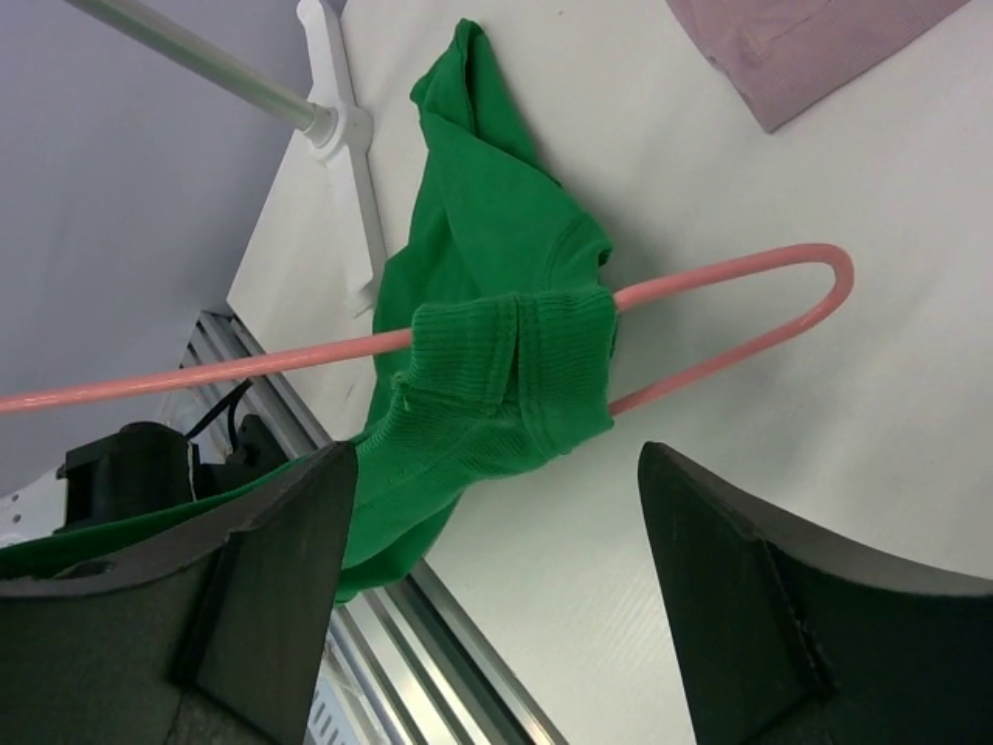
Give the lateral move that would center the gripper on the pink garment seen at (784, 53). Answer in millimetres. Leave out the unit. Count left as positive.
-128

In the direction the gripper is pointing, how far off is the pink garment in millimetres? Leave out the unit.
202

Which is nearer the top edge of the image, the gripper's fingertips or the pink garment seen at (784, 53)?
the pink garment seen at (784, 53)

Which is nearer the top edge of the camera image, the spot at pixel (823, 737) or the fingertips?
the fingertips

